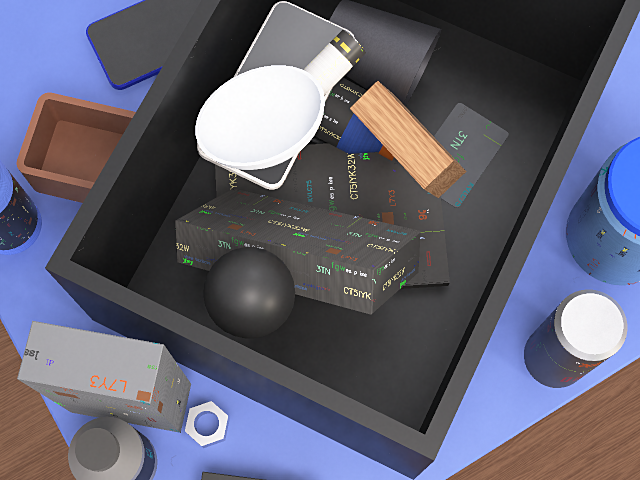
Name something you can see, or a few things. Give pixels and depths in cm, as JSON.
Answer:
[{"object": "cup", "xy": [387, 47], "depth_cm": 89.7}, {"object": "block", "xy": [408, 140], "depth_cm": 84.7}]

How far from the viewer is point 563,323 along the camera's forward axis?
2.609 feet

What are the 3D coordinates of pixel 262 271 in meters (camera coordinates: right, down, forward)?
(-0.041, 0.022, 0.775)

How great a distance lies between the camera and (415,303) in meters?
0.934

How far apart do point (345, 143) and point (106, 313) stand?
24.3 centimetres

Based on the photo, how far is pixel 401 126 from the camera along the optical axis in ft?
2.791

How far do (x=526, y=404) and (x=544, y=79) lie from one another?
29.5cm

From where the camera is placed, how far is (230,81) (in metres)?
0.861

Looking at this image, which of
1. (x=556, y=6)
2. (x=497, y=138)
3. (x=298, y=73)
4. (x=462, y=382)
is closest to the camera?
(x=462, y=382)

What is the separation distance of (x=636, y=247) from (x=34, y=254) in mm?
500

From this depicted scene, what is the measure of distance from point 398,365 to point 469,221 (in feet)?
0.465

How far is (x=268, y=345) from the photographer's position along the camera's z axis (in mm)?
923

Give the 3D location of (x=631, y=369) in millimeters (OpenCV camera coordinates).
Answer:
(499, 208, 1762)

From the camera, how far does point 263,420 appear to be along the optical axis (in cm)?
90.9

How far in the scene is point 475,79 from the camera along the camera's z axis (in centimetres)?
99.3

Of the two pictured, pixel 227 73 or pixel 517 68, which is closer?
pixel 227 73

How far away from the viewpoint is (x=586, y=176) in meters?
0.970

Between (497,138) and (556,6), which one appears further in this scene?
(497,138)
